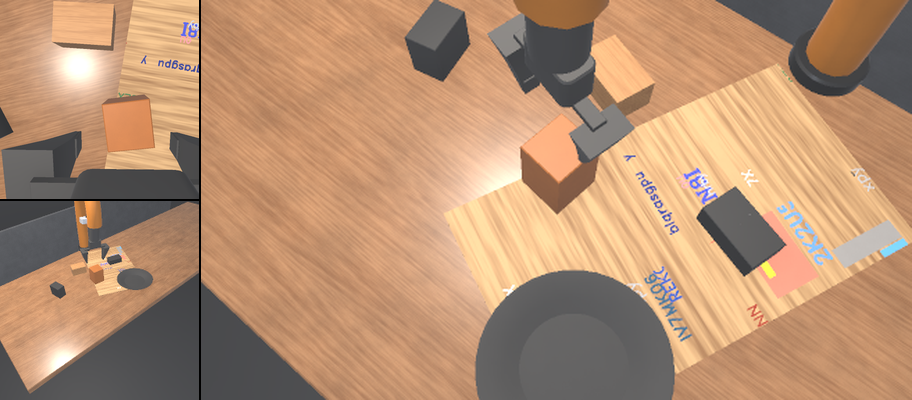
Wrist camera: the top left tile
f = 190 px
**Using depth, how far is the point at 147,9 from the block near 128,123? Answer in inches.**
6.8 in

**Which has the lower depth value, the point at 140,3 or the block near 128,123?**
the block near 128,123

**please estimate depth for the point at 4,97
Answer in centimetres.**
32.2 cm

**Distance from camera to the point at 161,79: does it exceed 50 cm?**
no

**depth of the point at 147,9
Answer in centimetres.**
27.7 cm

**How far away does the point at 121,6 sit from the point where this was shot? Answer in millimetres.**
283 mm

